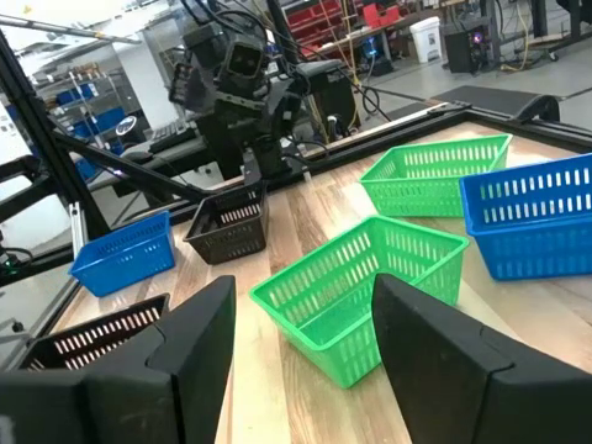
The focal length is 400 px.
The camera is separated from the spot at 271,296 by 36.9 cm.
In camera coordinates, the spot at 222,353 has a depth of 8.5 cm.
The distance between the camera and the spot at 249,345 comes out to 38.7 cm.
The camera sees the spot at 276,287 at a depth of 37.2 cm.
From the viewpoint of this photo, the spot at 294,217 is 63.1 cm away.
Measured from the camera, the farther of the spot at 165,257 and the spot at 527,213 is the spot at 165,257.
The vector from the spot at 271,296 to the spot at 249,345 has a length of 6.0 cm.
